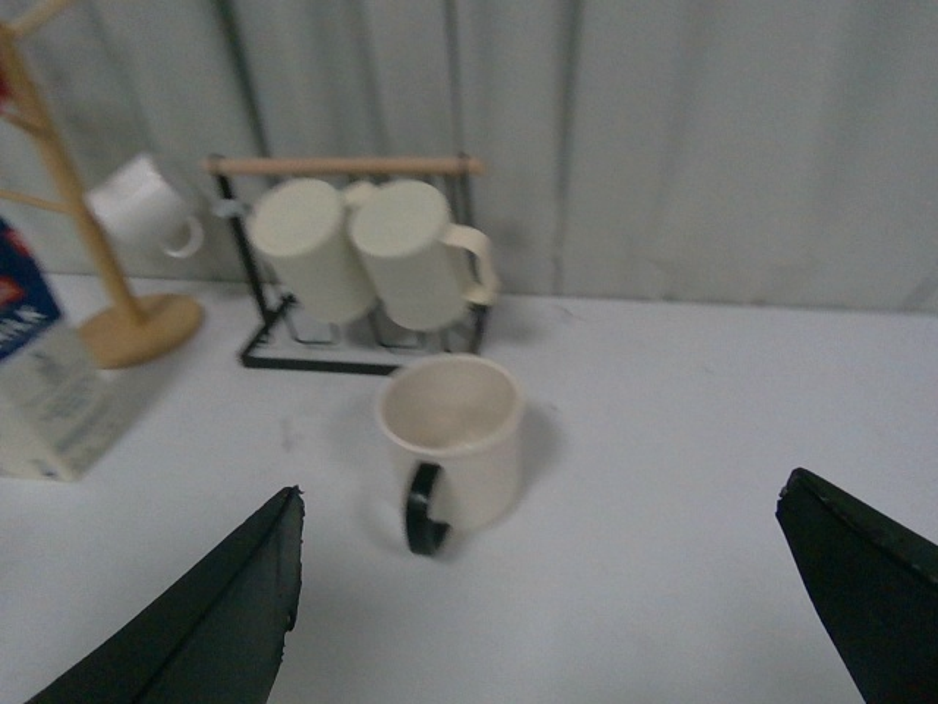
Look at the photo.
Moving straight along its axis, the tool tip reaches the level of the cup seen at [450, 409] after 287 millimeters.
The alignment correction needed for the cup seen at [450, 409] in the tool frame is 23 millimeters to the left and 185 millimeters down.
